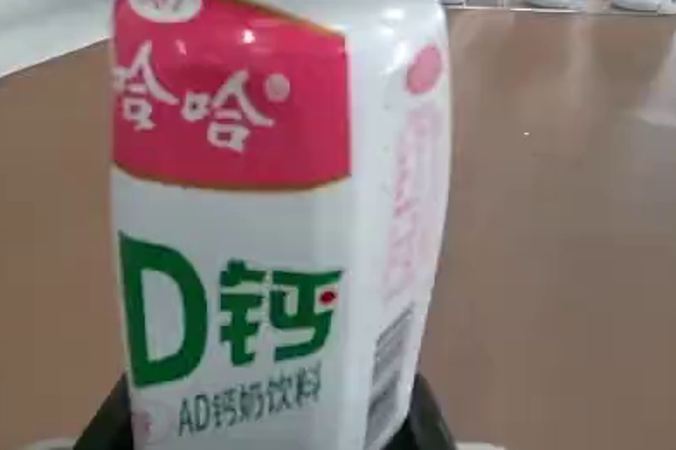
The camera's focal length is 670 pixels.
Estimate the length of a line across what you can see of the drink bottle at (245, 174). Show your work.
Actual size ≈ 5.1 cm
Edge pixels: (111, 174), (449, 174)
Size in pixels = 449 - 111 = 338 px
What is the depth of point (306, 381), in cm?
9.9
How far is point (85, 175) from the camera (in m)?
0.372
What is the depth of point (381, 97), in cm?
8.6
